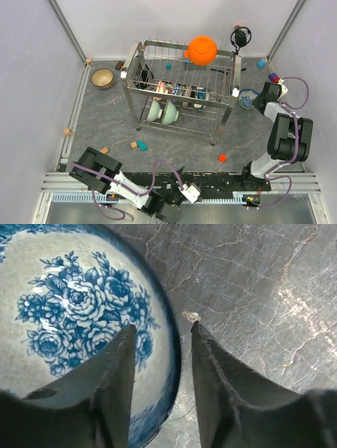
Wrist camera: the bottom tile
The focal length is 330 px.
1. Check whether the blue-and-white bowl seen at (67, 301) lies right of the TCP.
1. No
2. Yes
1
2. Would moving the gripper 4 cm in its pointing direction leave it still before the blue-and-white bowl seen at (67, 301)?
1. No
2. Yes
1
